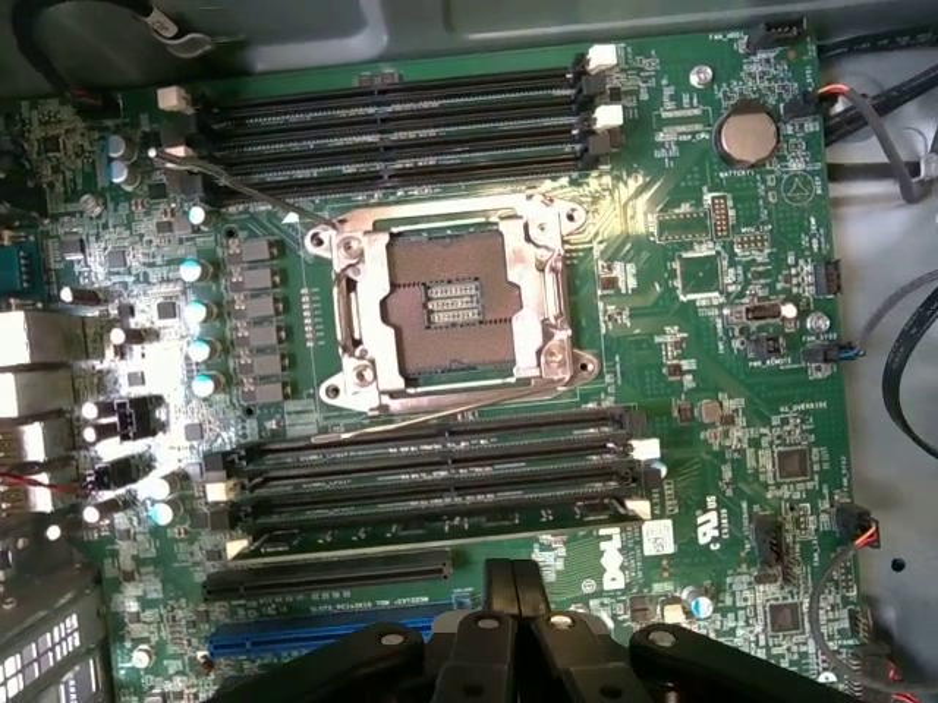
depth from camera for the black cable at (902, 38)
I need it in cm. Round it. 22 cm or so.
